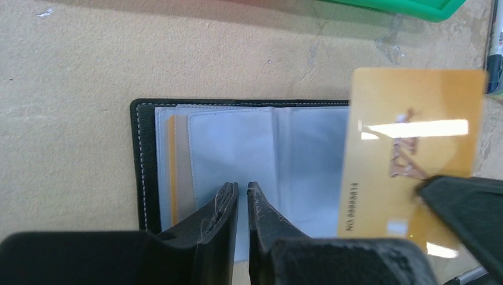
Pulling the gold-tan VIP card at 416,109 toward the side edge of the photo it's farthest from: left or right?
left
Should a rope on the card holder at 143,106 be pulled leftwards to centre it in the frame?
no
